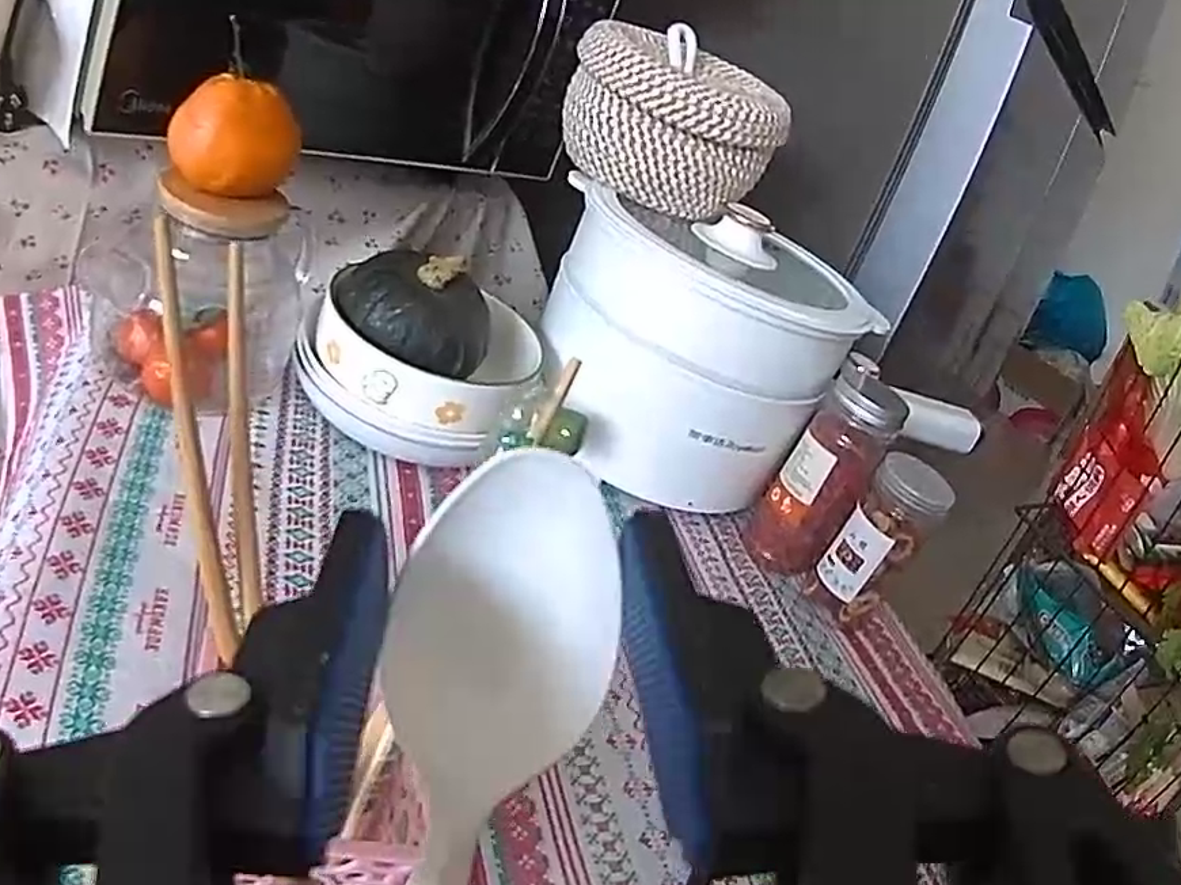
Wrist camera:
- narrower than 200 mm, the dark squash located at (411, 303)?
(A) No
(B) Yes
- B
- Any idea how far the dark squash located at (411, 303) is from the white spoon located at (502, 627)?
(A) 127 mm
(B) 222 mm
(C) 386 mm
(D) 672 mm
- C
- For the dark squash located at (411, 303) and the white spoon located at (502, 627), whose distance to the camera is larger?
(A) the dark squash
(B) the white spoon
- A
